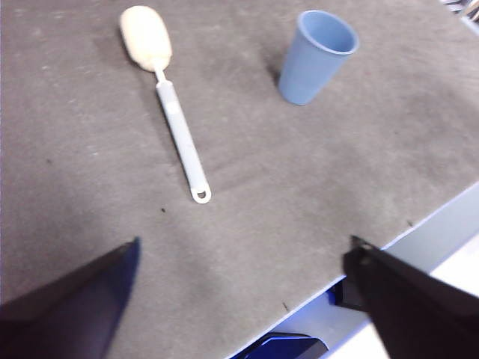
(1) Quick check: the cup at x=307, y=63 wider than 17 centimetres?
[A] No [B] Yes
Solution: A
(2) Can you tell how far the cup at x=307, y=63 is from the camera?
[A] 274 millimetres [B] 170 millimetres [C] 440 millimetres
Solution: C
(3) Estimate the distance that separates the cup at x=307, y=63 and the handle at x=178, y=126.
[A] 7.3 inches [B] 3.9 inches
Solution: A
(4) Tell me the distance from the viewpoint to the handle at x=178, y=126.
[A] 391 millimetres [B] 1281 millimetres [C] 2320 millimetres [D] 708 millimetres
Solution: A
